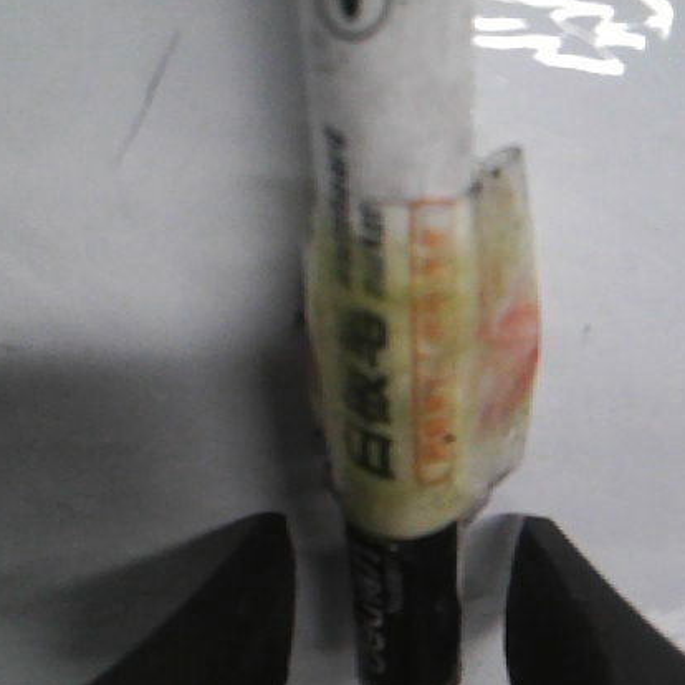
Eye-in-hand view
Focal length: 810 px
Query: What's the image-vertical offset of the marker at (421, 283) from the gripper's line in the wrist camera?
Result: In the eye-in-hand camera, the up/down gap between the gripper's aim and the marker is 5.0 cm up.
